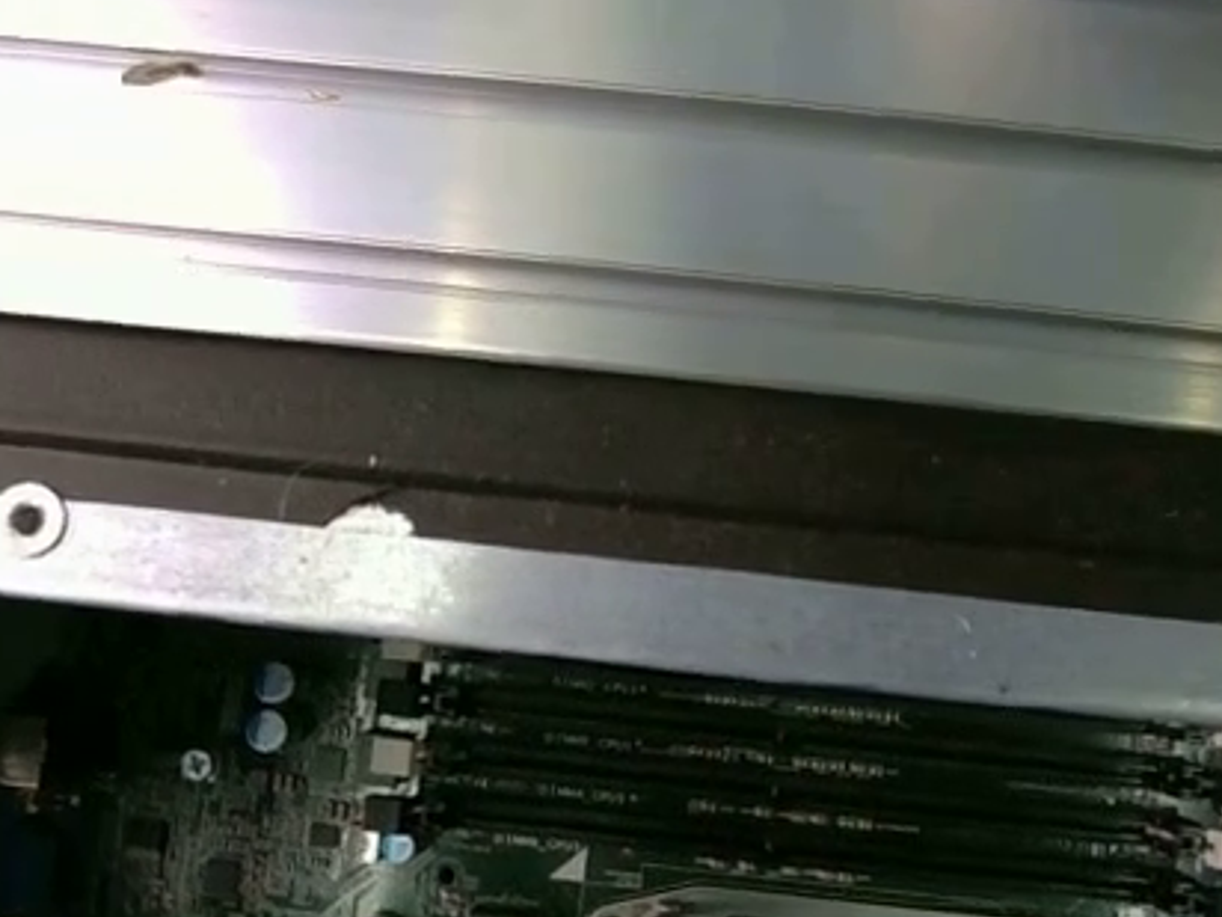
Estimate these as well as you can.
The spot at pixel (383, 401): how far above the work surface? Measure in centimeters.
17.9
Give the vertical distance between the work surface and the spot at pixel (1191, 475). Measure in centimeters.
17.9
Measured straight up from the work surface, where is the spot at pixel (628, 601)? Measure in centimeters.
17.9
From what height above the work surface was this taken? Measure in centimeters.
25.4
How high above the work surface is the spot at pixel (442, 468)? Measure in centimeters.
17.9
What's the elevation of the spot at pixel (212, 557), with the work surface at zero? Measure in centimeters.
17.9
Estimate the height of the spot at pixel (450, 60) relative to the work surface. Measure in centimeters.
0.0
